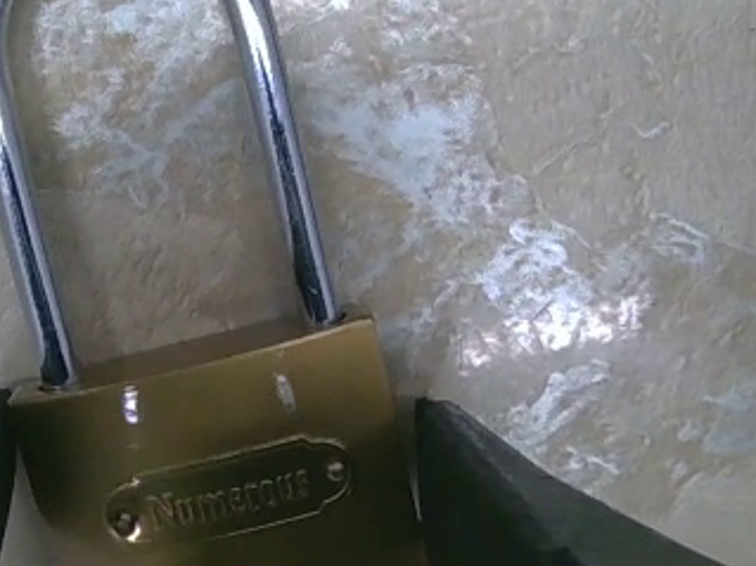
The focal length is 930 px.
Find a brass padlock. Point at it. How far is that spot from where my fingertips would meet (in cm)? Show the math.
Where the fingertips would meet: at (212, 423), depth ≈ 14.8 cm
Brass padlock: at (219, 481), depth ≈ 13.5 cm
Ahead = object depth - fingertip depth = 13.5 - 14.8 = -1.3 cm
Right of the fingertips ≈ 0.2 cm
Down from the fingertips ≈ 0.7 cm
Distance = √(ahead² + right² + down²) = √((-1.3)² + 0.2² + 0.7²) = 1.5 cm
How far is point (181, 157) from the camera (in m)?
0.145
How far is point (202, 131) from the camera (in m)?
0.144
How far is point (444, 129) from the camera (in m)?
0.144
